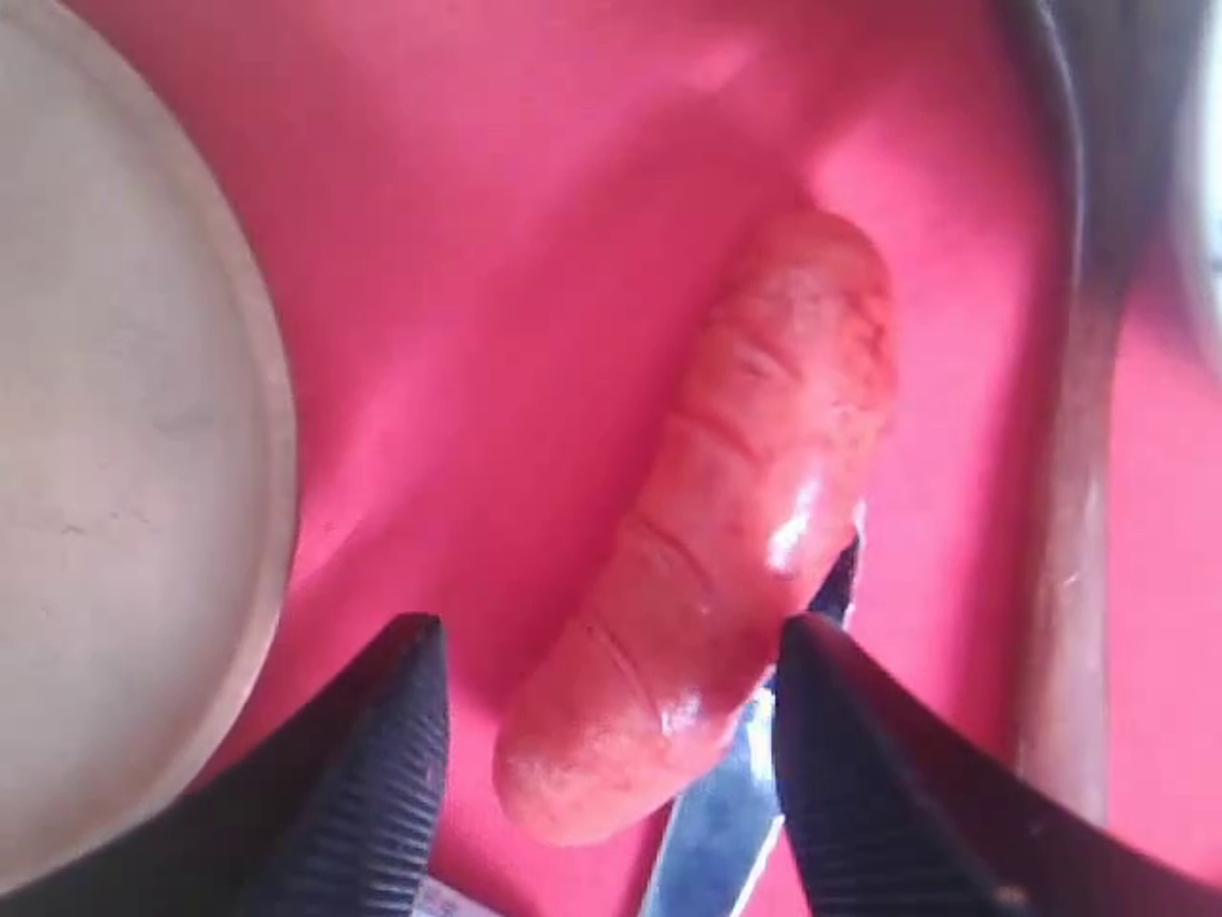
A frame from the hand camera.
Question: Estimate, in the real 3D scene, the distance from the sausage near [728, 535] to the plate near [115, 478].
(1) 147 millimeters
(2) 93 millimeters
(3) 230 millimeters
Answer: 2

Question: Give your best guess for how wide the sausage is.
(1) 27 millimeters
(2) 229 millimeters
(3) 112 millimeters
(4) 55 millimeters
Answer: 1

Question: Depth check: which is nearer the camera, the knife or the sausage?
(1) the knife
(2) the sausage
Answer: 2

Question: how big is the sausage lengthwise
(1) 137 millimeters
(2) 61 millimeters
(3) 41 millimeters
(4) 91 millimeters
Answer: 4

